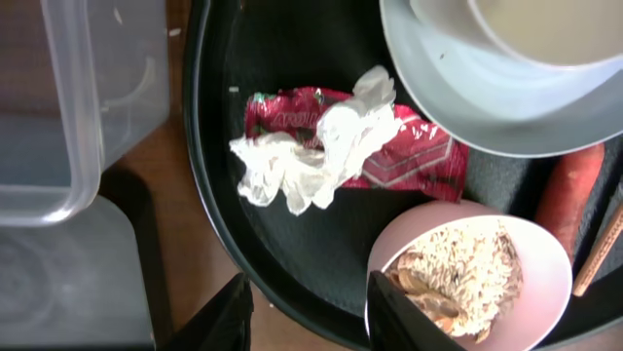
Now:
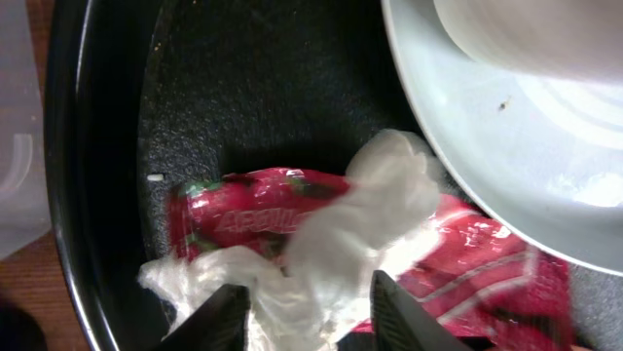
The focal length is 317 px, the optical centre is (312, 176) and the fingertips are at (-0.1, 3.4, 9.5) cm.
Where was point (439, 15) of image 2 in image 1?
[409, 0]
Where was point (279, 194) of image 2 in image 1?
[309, 103]
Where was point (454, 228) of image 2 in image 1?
[408, 125]
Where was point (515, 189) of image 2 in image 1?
[445, 104]
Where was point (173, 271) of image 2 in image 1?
[245, 144]
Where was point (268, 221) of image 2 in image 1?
[301, 120]
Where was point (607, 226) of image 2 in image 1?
[488, 128]
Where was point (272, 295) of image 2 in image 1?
[300, 157]
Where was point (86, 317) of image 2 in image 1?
[203, 165]
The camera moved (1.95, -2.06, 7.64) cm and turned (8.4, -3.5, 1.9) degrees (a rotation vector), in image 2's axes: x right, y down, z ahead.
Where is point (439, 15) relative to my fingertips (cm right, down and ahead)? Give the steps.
In image 1: (409, 0)
Lens distortion: small
Corrected for the turn = (409, 0) rotated by (-8.4, 3.5, -1.9) degrees = (418, 51)
Disparity in y = 51 - 15 = 36 px
Pixels from centre = 51 - 176 = -125 px
Depth = (focal length × move down - pixels from centre × move ahead) / disparity = (317 × (-2.06) - (-125) × 7.64) / 36 = (-653.02 - (-955)) / 36 = 301.98 / 36 = 8.4 cm
Right of the camera = (x - centre x) × depth / focal length = (439 - 312) × 8.4 / 317 = 3.4 cm
Down from the camera = (y - centre y) × depth / focal length = (15 - 176) × 8.4 / 317 = -4.3 cm
Offset = (right, down, depth) - fingertips = (3.4, -4.3, 8.4) - (-0.1, 3.4, 9.5) = (3.5, -7.7, -1.1) cm
Is that point where the fingertips would close? no
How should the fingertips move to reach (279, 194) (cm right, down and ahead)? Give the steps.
In image 1: (309, 103)
Lens distortion: small
Corrected for the turn = (309, 103) rotated by (-8.4, 3.5, -1.9) degrees = (327, 150)
Disparity in x = 327 - 279 = 48 px
Pixels from centre = 327 - 312 = 15 px
Depth = (focal length × move right - pixels from centre × move ahead) / disparity = (317 × 1.95 - 15 × 7.64) / 48 = (618.15 - 114.6) / 48 = 503.55 / 48 = 10.5 cm
Right of the camera = (x - centre x) × depth / focal length = (279 - 312) × 10.5 / 317 = -1.1 cm
Down from the camera = (y - centre y) × depth / focal length = (194 - 176) × 10.5 / 317 = 0.6 cm
Offset = (right, down, depth) - fingertips = (-1.1, 0.6, 10.5) - (-0.1, 3.4, 9.5) = (-1.0, -2.8, 1.0) cm
Is that point where the fingertips would close? no
